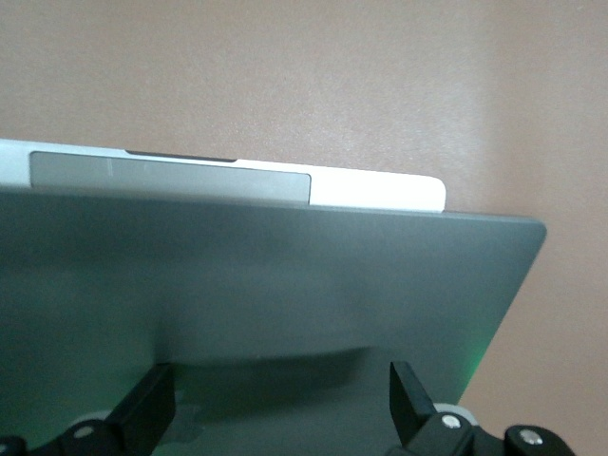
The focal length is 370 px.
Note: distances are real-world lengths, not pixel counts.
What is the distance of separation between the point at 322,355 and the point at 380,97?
14.6 centimetres

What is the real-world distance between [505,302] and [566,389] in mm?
116

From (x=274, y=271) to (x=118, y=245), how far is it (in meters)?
0.06

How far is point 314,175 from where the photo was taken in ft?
0.67

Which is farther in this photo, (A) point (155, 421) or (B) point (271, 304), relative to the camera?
(B) point (271, 304)

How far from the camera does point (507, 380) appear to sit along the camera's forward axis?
0.26 metres

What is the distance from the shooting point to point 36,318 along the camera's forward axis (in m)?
0.14

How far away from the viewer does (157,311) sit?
0.494ft

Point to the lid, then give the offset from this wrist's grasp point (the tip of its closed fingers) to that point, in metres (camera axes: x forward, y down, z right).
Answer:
[284, 286], offset (-0.001, -0.038, 0.000)

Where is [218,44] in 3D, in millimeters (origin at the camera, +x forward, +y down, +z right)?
(187, -96, -45)

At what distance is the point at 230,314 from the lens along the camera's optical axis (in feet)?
0.53

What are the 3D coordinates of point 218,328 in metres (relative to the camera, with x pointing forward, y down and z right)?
(0.161, 0.042, -0.039)

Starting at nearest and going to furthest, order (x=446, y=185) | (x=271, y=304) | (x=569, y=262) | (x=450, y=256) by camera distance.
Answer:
(x=271, y=304), (x=450, y=256), (x=446, y=185), (x=569, y=262)

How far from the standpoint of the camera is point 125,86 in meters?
0.18

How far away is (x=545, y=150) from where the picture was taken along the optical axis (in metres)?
0.24

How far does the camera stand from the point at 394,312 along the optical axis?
0.621 ft

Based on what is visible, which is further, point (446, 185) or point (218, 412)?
point (446, 185)

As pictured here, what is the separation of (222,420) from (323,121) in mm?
166
